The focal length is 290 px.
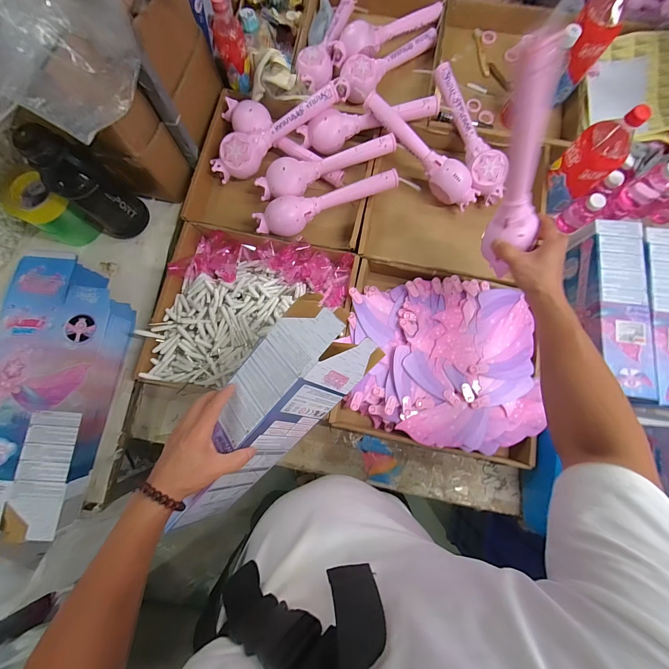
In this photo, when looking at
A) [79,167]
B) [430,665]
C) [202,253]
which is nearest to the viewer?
[430,665]

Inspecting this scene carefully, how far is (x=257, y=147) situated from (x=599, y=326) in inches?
30.56

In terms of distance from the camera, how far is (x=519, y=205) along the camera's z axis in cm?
41.7

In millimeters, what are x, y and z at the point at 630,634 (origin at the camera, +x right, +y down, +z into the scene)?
(149, 151, 145)

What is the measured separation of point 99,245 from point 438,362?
2.600 feet

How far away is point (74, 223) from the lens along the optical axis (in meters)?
0.607

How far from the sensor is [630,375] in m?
0.506

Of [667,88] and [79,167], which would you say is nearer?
[79,167]

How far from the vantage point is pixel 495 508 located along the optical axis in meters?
0.557

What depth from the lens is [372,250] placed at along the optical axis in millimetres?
650

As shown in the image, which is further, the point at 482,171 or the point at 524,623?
the point at 482,171

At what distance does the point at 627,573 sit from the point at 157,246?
0.832 metres

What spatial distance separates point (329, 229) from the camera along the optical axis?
0.673 metres

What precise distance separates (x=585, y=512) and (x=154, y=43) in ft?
2.830

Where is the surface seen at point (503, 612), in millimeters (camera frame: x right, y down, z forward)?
(103, 169, 175)

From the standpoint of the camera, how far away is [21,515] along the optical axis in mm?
469

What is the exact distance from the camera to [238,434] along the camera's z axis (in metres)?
0.384

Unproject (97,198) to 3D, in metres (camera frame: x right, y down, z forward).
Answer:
(-0.451, -0.259, 0.547)

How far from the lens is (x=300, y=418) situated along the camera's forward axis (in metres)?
0.412

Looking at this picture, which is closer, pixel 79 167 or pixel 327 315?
pixel 327 315

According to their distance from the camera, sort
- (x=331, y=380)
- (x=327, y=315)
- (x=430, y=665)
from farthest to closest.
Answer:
(x=331, y=380) > (x=327, y=315) > (x=430, y=665)

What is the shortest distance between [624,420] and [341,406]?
40.2 cm

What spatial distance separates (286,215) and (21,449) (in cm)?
62.6
